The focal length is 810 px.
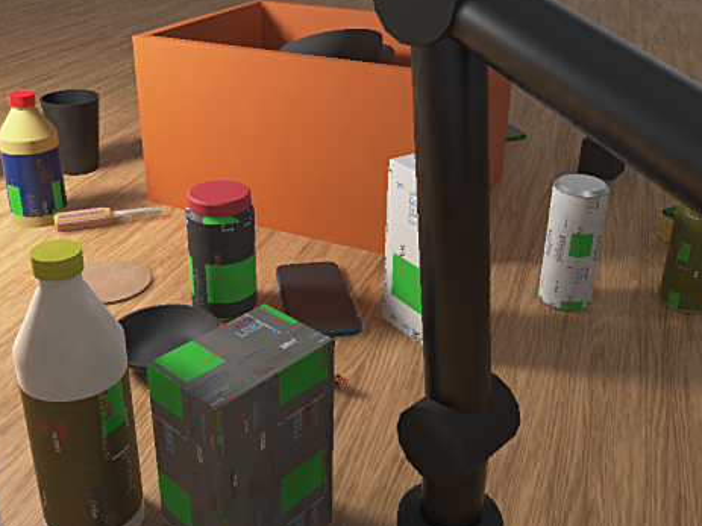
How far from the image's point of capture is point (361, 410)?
0.688 meters

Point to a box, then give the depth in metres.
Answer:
(244,446), 0.471 metres

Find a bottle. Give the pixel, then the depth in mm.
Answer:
[31, 164], 949 mm

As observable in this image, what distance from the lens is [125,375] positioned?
1.682ft

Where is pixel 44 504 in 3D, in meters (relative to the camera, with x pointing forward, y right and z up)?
(0.535, -0.203, -0.159)

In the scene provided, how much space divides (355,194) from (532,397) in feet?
1.078

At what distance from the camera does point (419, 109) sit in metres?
0.420

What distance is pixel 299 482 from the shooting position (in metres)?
0.528

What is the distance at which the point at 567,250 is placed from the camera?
805 millimetres

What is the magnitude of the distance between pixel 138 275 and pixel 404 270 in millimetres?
304

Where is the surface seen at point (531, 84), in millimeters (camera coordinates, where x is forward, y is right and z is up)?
(348, 78, 78)

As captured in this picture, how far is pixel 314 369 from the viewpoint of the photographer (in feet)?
1.638

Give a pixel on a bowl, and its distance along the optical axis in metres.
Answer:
(162, 331), 0.776 metres

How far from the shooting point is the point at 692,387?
2.392ft

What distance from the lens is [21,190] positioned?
962 millimetres
